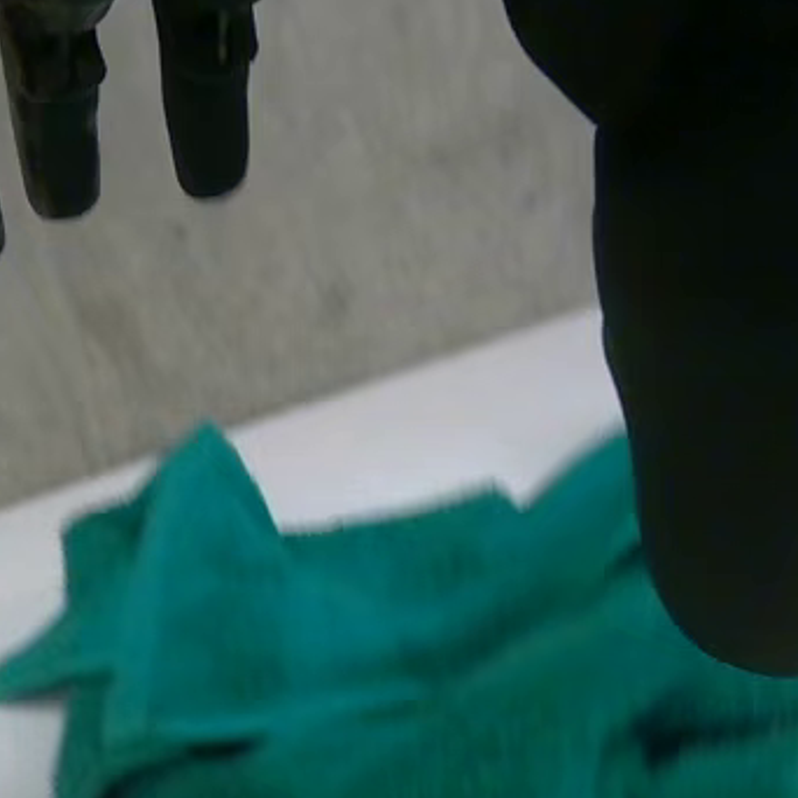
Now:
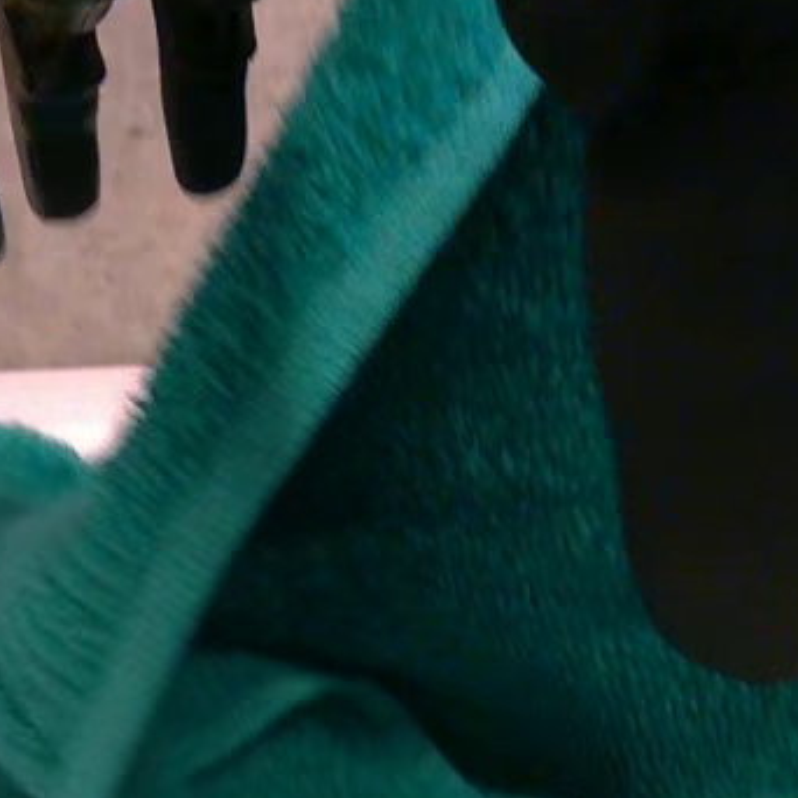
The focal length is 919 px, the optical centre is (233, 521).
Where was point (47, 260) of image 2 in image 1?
[166, 339]
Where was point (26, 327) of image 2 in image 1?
[161, 410]
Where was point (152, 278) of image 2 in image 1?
[266, 330]
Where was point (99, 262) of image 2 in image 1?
[213, 329]
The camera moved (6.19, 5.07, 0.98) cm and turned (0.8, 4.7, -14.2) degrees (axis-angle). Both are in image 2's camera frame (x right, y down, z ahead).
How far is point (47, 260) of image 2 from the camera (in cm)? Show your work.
In image 1: (166, 339)
Lens distortion: small
Corrected for the turn = (166, 339) rotated by (-0.8, -4.7, 14.2) degrees = (136, 331)
Parallax in x = 136 - 47 = 89 px
Pixels from centre = 136 - 233 = -97 px
Depth = (focal length × move right - pixels from centre × move ahead) / parallax = (919 × 6.19 - (-97) × 0.98) / 89 = (5688.61 - (-95.06)) / 89 = 5783.67 / 89 = 65.0 cm
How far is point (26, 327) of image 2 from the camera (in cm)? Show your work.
In image 1: (161, 410)
Lens distortion: small
Corrected for the turn = (161, 410) rotated by (-0.8, -4.7, 14.2) degrees = (114, 398)
Parallax in x = 114 - 26 = 88 px
Pixels from centre = 114 - 233 = -119 px
Depth = (focal length × move right - pixels from centre × move ahead) / parallax = (919 × 6.19 - (-119) × 0.98) / 88 = (5688.61 - (-116.62)) / 88 = 5805.23 / 88 = 66.0 cm
